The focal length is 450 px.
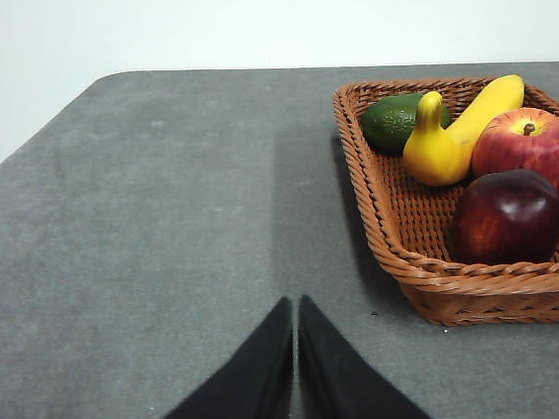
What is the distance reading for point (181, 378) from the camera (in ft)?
0.799

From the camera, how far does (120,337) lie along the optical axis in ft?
0.883

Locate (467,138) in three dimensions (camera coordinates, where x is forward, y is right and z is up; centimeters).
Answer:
(35.4, 15.0, 5.7)

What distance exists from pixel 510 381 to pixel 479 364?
0.66 inches

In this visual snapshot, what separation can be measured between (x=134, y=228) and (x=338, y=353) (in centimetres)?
30.1

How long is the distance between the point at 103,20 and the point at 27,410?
0.605m

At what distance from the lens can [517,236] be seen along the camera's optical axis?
0.251 metres

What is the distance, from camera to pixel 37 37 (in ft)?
2.265

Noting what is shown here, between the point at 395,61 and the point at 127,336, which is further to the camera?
the point at 395,61

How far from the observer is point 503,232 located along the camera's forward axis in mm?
253

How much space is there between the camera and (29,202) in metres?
0.400

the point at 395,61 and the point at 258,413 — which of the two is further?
the point at 395,61

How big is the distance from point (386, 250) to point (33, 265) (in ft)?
0.818

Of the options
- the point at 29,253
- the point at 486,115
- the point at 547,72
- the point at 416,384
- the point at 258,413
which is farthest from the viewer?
the point at 547,72

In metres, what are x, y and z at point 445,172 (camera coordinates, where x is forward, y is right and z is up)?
(0.334, 0.125, 0.028)

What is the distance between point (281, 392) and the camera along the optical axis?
0.098m

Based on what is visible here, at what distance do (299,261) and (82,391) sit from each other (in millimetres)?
151

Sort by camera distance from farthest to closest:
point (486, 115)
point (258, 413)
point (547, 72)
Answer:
point (547, 72) > point (486, 115) > point (258, 413)

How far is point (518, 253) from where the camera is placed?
256 millimetres

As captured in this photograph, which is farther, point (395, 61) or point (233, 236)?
point (395, 61)

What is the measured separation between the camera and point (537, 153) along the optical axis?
0.299 m

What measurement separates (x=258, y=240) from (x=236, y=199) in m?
0.062

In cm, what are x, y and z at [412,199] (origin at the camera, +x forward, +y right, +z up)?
(36.1, 10.8, 0.8)
